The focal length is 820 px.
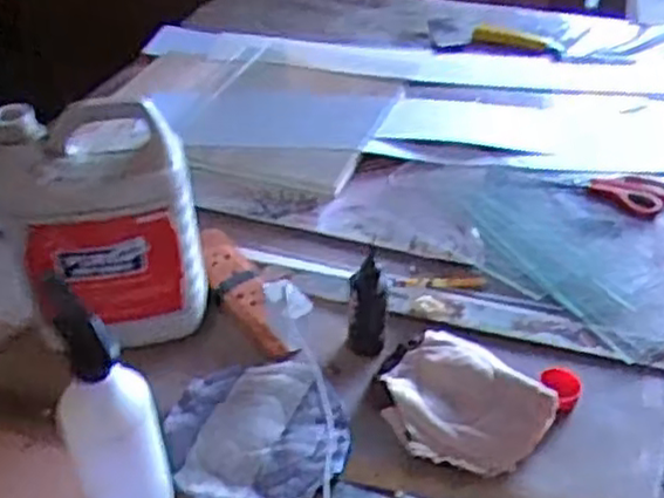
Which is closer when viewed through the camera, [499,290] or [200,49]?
[499,290]

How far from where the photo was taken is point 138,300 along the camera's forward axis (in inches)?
31.97

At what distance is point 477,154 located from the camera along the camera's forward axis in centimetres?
114.1

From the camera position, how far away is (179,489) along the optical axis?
2.331 feet

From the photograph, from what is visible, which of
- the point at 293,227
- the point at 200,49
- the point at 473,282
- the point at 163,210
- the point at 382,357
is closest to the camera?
the point at 163,210

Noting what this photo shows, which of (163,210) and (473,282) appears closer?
(163,210)

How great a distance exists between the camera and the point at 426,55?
138.7 cm

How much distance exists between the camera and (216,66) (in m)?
1.437

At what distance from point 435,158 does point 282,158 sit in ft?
0.701

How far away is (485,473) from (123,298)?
0.382 metres

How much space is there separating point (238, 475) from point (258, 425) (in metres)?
0.056

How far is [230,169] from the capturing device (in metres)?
1.070

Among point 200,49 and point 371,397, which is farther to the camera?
point 200,49

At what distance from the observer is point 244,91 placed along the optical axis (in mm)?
1186

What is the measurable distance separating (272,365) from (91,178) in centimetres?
25.4

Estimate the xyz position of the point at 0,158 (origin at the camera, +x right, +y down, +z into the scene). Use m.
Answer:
(-0.306, -0.083, 0.739)

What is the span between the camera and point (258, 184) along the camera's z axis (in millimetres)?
1061

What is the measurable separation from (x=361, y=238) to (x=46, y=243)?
380 millimetres

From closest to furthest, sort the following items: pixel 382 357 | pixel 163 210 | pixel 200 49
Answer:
pixel 163 210, pixel 382 357, pixel 200 49

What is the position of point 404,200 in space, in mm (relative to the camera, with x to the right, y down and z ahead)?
(92, -61, 1042)

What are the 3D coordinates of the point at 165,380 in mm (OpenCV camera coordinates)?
(-172, 135, 838)

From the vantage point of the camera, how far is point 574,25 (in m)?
1.471

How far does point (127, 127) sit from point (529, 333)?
0.464 metres
